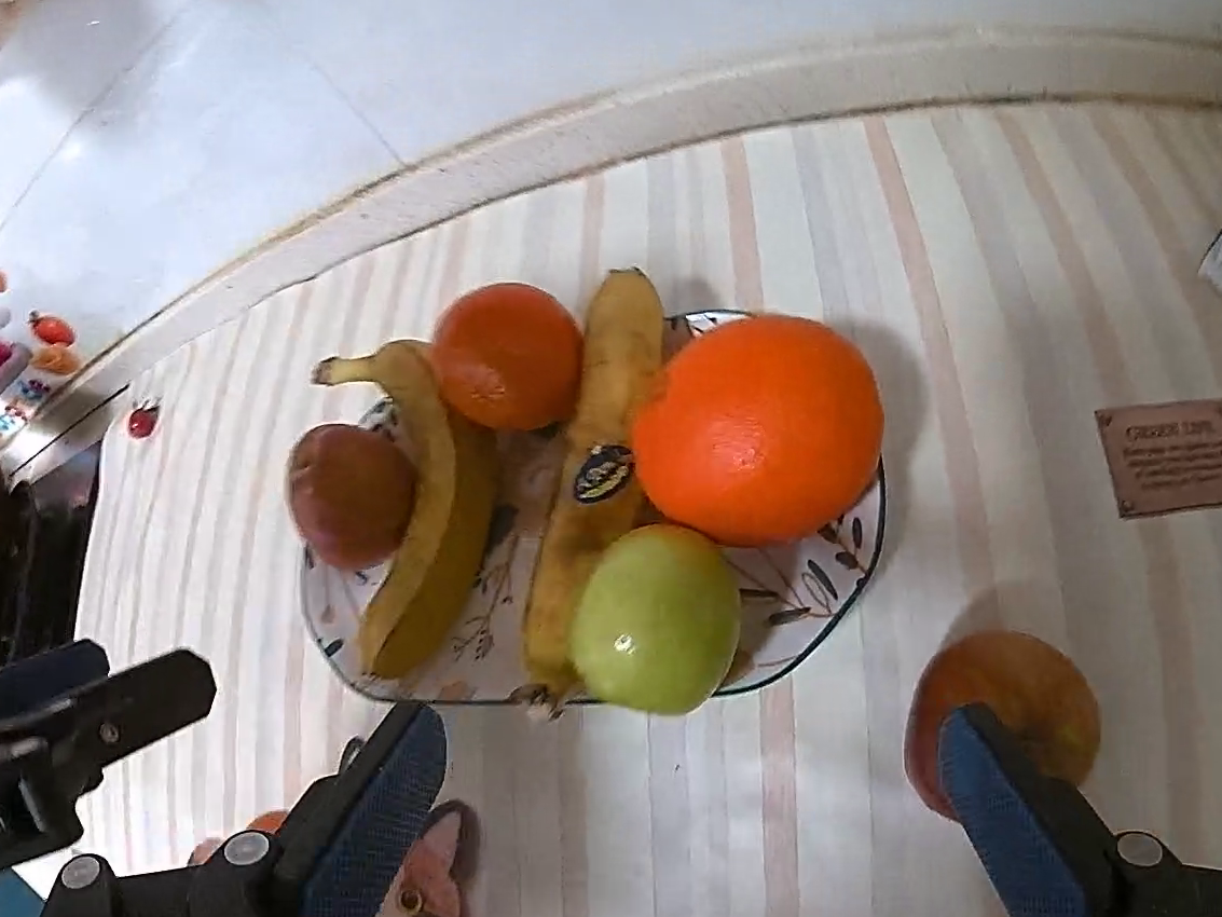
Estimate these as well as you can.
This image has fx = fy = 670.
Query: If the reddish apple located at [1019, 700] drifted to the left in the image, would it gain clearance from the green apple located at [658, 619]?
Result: No
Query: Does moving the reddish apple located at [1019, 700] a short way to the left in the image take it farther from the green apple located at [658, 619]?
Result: No
